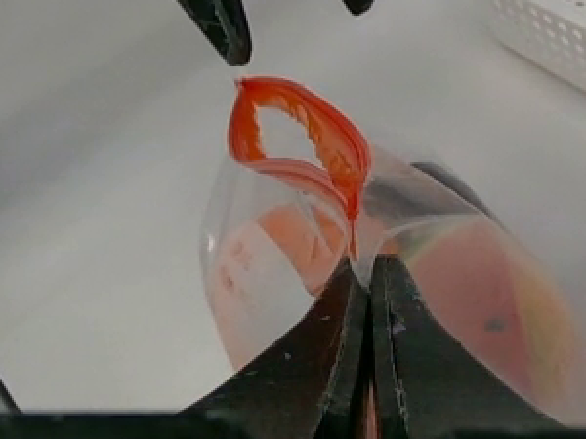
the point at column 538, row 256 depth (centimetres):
42.9
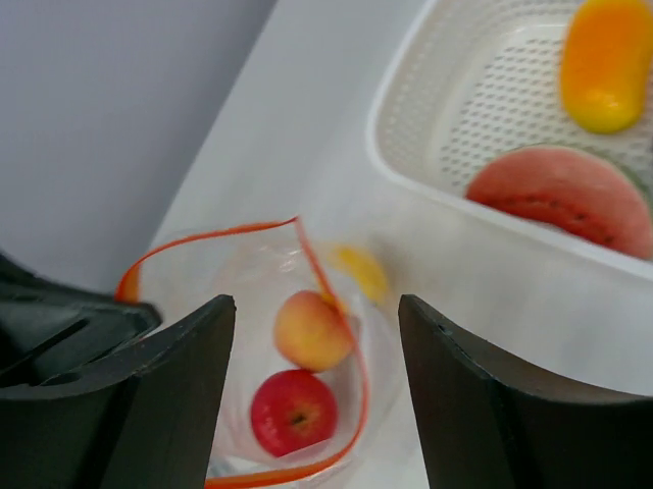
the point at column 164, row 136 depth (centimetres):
71.4
